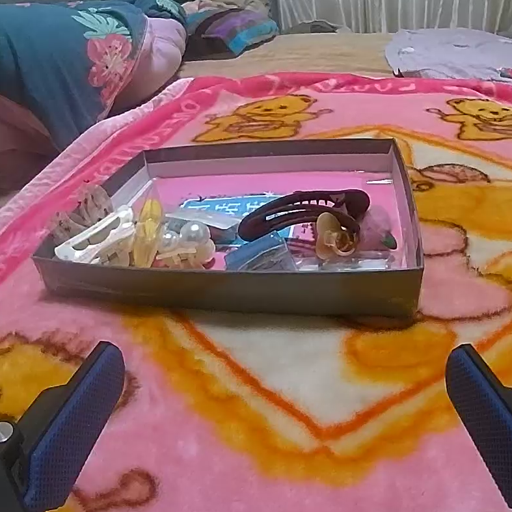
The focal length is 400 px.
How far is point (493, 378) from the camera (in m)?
0.09
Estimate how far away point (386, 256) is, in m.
0.28
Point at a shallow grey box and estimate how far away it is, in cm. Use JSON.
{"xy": [387, 293], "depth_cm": 24.1}
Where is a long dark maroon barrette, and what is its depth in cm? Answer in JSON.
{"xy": [300, 207], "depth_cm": 30.2}
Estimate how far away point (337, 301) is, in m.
0.25
